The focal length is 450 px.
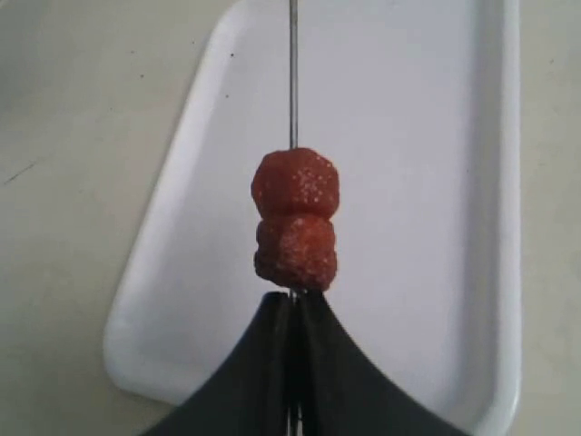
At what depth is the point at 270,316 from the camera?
0.329 feet

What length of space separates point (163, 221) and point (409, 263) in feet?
0.480

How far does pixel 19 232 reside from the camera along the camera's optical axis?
0.346 meters

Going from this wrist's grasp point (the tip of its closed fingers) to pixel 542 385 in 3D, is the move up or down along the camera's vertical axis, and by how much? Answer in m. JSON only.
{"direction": "down", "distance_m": 0.023}

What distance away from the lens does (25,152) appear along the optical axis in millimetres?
404

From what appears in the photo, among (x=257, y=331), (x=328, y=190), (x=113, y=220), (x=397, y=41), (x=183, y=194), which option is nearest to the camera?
(x=257, y=331)

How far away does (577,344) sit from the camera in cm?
13.9

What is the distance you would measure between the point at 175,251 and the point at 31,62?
0.381 m

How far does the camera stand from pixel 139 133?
12.70 inches

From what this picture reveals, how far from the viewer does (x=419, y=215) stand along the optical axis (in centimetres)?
18.3

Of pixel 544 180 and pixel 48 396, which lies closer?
pixel 544 180

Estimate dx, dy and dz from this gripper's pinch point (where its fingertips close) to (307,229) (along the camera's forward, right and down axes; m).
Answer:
(-0.012, 0.003, -0.027)

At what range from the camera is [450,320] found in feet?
0.523

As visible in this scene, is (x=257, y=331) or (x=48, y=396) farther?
(x=48, y=396)

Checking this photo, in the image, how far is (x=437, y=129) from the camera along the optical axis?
0.197 meters

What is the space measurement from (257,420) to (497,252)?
0.395ft

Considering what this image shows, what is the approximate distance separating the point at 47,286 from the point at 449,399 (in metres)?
0.258

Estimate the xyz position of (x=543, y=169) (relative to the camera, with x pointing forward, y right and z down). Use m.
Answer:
(0.168, 0.095, -0.012)

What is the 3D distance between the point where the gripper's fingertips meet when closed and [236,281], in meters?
0.099

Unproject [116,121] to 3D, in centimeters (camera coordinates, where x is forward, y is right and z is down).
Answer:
(34.7, -13.3, -6.1)

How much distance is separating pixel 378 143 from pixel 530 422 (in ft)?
0.404

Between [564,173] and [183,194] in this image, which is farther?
[183,194]

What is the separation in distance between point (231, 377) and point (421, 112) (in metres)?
0.162

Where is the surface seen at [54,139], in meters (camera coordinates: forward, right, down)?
(0.387, -0.202, -0.053)

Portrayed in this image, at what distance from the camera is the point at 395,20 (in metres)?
0.240

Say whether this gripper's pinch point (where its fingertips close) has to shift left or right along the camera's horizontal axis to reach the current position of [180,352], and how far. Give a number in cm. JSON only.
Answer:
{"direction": "left", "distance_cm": 5.3}

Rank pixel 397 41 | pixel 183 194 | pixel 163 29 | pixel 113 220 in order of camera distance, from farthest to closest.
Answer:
pixel 163 29
pixel 113 220
pixel 183 194
pixel 397 41
